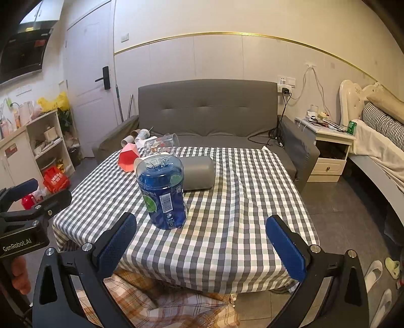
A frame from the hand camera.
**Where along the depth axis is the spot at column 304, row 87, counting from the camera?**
1003 mm.

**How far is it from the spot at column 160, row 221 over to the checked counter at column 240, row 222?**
134 mm.

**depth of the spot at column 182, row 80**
1151 mm.

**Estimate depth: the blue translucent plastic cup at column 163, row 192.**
203 mm.

